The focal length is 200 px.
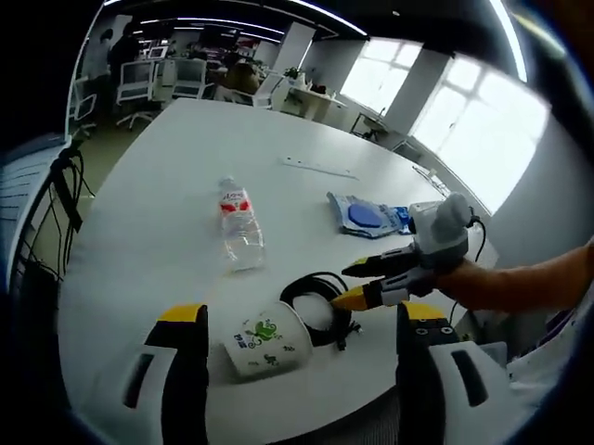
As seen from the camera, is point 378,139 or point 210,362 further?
point 378,139

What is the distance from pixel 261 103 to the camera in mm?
2129

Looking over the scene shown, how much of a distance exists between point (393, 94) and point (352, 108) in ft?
3.438

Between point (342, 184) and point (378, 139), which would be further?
point (378, 139)

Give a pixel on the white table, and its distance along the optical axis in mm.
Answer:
[186,167], 375 mm

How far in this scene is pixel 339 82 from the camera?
398.8 centimetres

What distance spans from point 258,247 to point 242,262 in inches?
1.40

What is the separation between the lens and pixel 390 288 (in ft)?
0.658

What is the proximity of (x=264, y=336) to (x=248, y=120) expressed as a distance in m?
0.776

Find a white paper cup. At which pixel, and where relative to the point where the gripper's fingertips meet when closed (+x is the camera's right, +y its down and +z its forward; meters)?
[267,341], offset (-0.031, 0.066, 0.036)

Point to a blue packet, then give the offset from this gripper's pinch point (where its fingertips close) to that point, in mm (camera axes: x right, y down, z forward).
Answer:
(367,215), offset (168, -63, 359)

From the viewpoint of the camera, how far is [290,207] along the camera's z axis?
0.411 m

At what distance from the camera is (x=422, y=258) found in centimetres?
19.5

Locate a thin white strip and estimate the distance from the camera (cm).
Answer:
(318, 167), 60.5 cm

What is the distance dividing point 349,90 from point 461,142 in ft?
9.760

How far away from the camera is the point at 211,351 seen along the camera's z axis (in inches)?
6.72

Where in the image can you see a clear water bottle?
(239, 227)

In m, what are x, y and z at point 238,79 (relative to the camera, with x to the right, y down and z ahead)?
(-0.770, -1.713, 1.830)

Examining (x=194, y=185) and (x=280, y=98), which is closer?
(x=194, y=185)

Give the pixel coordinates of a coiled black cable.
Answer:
[320,298]

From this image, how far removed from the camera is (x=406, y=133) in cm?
252.2

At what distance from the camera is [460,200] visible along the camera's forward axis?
0.157 metres

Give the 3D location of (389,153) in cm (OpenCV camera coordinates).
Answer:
(66.0, -50.9, 132.4)
